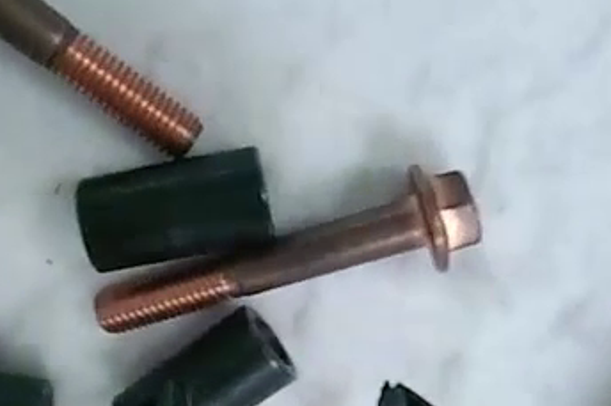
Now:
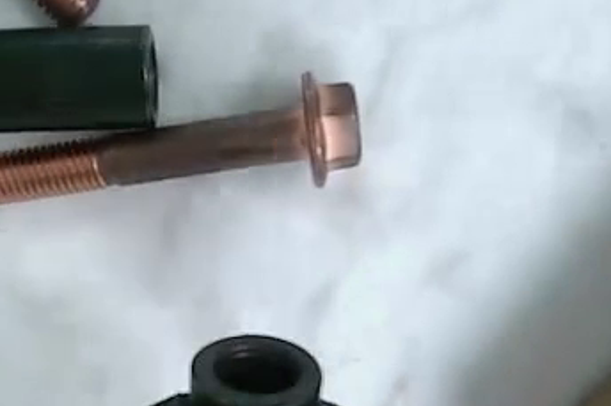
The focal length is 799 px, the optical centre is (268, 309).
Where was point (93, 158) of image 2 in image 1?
[219, 275]
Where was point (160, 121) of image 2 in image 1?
[277, 231]
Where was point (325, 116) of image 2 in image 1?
[443, 209]
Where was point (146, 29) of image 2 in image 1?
[254, 150]
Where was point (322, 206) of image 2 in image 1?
[441, 281]
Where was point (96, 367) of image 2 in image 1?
out of view
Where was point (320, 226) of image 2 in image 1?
[440, 296]
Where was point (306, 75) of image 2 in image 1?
[414, 168]
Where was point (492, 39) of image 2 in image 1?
[590, 93]
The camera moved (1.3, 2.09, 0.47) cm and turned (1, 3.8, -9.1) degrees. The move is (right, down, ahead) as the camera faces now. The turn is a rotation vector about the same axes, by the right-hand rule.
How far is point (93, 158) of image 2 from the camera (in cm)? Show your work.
In image 1: (219, 275)
Lens distortion: small
With the camera's turn undone = (219, 275) rotated by (-1, -3.8, 9.1) degrees = (171, 277)
Shift in y = 277 - 158 = 119 px
Pixels from centre = 277 - 309 = -32 px
Depth = (focal length * move down - pixels from centre * move ahead) / shift = (799 * 2.09 - (-32) * 0.47) / 119 = (1669.91 - (-15.04)) / 119 = 1684.95 / 119 = 14.2 cm
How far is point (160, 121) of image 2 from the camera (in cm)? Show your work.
In image 1: (277, 231)
Lens distortion: small
With the camera's turn undone = (277, 231) rotated by (-1, -3.8, 9.1) degrees = (235, 243)
Shift in y = 243 - 121 = 122 px
Pixels from centre = 243 - 309 = -66 px
Depth = (focal length * move down - pixels from centre * move ahead) / shift = (799 * 2.09 - (-66) * 0.47) / 122 = (1669.91 - (-31.02)) / 122 = 1700.93 / 122 = 13.9 cm
